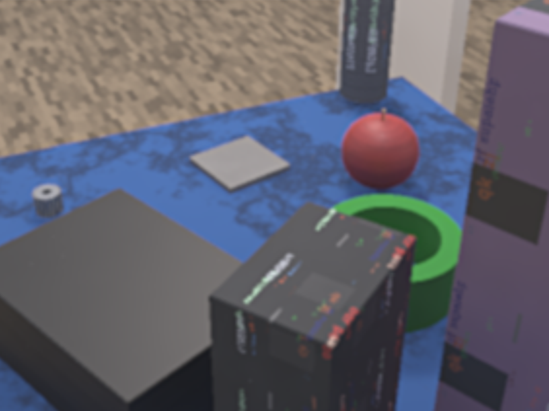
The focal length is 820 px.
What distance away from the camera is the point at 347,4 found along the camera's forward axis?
2.710ft

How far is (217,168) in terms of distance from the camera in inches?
29.90

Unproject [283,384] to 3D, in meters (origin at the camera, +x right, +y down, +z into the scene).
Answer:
(0.004, 0.083, 0.380)

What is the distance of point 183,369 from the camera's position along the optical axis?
18.43 inches

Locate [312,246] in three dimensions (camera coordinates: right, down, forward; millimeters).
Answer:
(19, 20, 408)

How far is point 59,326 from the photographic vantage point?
19.37 inches

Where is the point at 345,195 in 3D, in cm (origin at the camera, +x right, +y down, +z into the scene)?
(6.4, -0.9, 73.4)

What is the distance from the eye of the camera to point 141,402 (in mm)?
451

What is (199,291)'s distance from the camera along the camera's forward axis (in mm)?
518

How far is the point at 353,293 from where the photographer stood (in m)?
0.379

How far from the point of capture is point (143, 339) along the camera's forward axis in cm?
48.2

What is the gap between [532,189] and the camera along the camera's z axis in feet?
1.040
